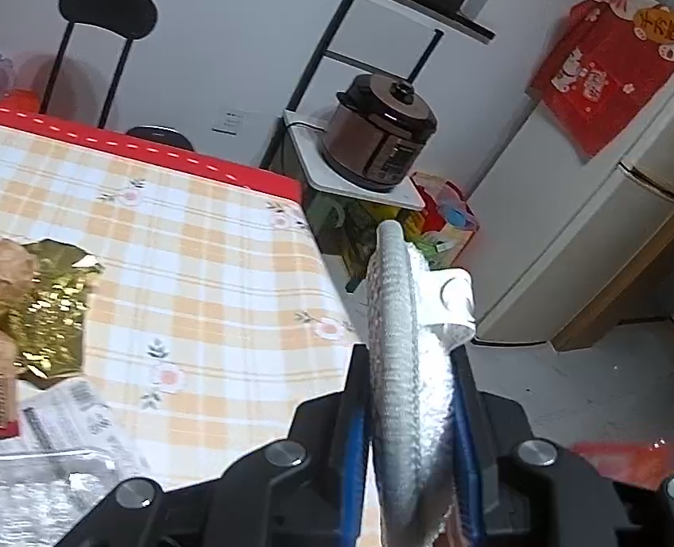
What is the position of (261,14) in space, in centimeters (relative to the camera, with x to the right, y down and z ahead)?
(-23.5, -72.8, 124.8)

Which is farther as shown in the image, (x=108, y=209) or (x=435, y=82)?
(x=435, y=82)

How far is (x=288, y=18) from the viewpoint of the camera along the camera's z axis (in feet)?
4.204

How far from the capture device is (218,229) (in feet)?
1.788

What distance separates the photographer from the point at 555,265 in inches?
59.79

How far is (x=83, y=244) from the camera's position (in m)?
0.443

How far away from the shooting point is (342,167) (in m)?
1.327

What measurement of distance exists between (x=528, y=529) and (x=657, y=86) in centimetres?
153.4

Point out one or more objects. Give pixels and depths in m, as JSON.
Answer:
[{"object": "black chair", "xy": [109, 5], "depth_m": 0.854}, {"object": "checked tablecloth", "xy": [168, 249], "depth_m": 0.490}]

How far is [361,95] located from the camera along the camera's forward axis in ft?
4.040

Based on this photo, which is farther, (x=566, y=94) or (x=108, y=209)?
(x=566, y=94)

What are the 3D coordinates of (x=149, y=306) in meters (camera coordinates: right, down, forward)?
(-0.176, 0.032, 0.434)

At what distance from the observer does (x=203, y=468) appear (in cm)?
35.2

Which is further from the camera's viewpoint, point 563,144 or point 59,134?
point 563,144

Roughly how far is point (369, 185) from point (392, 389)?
1.282 metres

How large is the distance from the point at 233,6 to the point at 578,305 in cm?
166.9

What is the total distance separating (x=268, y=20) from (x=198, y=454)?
1.257 metres

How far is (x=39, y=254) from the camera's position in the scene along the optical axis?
0.372m
